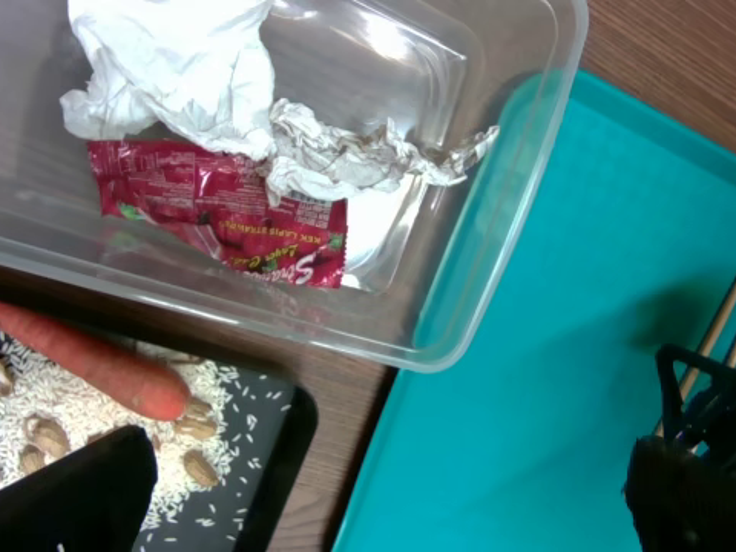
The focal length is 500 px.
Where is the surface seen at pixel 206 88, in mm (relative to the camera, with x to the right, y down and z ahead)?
(-80, -93, 250)

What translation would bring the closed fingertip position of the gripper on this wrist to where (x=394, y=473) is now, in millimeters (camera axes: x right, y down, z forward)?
(16, 106, 258)

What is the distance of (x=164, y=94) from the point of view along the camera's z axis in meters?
0.245

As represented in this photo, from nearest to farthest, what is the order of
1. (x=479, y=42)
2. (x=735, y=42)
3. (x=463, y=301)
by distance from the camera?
1. (x=463, y=301)
2. (x=479, y=42)
3. (x=735, y=42)

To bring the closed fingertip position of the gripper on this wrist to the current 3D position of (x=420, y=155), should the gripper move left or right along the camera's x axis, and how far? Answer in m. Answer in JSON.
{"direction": "right", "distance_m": 0.023}

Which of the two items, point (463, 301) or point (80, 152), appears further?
point (80, 152)

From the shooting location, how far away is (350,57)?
28.9cm

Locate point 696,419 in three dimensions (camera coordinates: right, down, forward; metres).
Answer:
(0.208, 0.091, 0.302)

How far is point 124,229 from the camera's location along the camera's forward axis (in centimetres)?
27.8

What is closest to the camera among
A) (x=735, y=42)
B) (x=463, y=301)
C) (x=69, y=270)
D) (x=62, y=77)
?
(x=69, y=270)

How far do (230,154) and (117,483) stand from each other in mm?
206

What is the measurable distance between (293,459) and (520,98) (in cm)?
26.9

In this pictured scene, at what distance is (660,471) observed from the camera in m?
0.083

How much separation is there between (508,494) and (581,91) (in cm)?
29.8

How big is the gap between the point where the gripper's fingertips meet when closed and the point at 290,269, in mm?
181

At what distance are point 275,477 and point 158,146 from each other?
216 millimetres

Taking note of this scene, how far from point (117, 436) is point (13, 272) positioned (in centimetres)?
24.3

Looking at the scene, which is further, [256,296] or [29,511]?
[256,296]

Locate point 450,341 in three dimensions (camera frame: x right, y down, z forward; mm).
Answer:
(39, 30, 231)

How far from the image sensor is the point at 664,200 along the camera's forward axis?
35.8 centimetres

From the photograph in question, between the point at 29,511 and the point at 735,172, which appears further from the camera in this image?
the point at 735,172

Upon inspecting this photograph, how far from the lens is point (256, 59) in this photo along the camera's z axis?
0.254m

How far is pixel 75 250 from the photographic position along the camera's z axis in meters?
0.275

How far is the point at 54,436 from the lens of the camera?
0.293 meters

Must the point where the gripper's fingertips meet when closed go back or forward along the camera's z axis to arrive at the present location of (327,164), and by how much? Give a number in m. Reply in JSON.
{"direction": "forward", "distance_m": 0.169}

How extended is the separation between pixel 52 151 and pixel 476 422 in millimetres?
313

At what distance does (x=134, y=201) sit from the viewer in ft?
0.825
